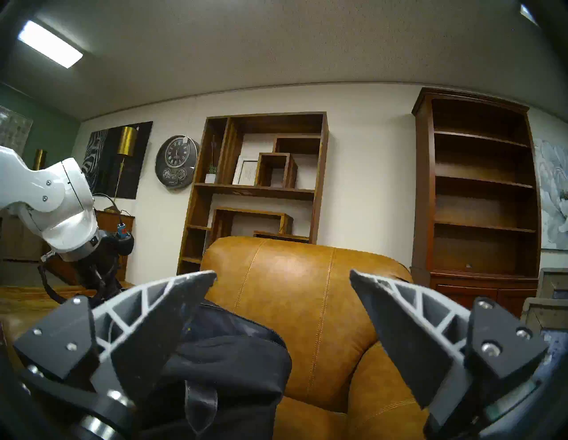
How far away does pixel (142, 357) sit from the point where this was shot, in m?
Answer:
The camera is 0.064 meters from pixel (142, 357).
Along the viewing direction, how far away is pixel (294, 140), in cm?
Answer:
Pixel (294, 140) sits about 175.8 centimeters away.
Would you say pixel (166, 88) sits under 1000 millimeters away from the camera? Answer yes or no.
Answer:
no
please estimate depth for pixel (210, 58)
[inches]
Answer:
Pixel (210, 58) sits about 73.0 inches away.
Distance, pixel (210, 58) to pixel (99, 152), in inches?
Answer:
The distance is about 93.1 inches.
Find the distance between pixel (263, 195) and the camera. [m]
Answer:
Depth: 1.949 meters.
